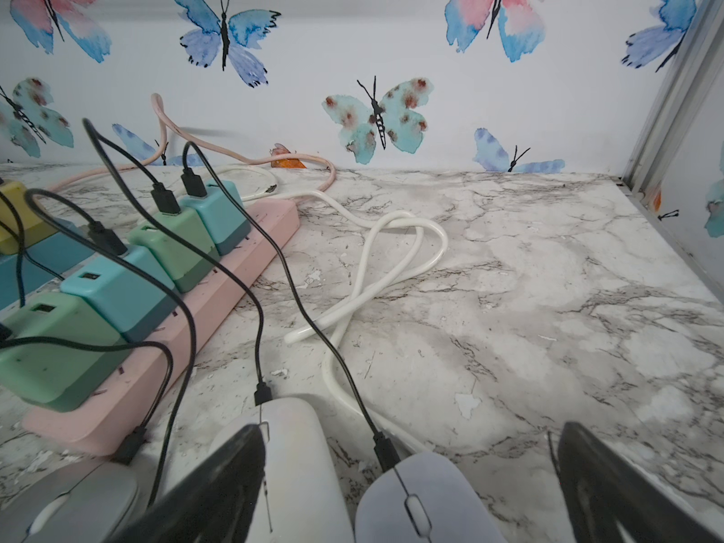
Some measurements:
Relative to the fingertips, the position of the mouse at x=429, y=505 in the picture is lower.
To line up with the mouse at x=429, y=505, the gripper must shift right.
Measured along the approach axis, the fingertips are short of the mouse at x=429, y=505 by 1.1 centimeters.
